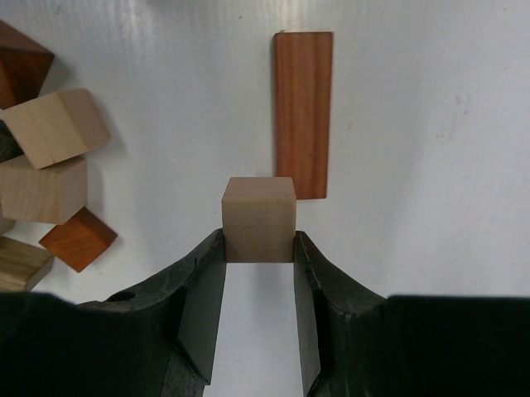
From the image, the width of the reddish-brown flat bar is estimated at 30 mm.
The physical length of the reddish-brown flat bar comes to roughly 88 mm.
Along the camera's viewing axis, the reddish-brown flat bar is 172 mm out.
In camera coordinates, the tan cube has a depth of 130 mm.
